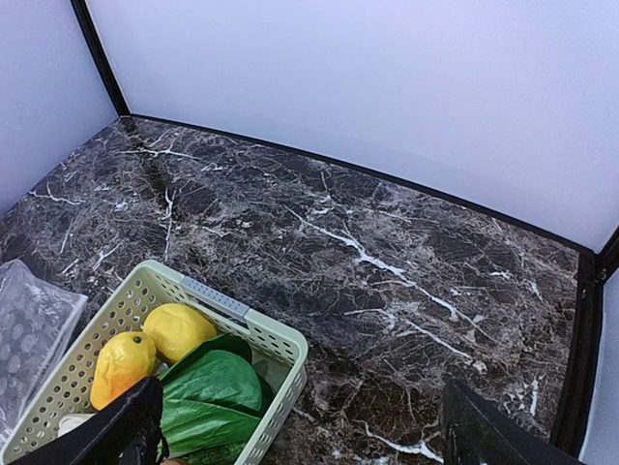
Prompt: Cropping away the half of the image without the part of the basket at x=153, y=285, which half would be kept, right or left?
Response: left

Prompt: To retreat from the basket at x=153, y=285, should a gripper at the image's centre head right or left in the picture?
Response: right

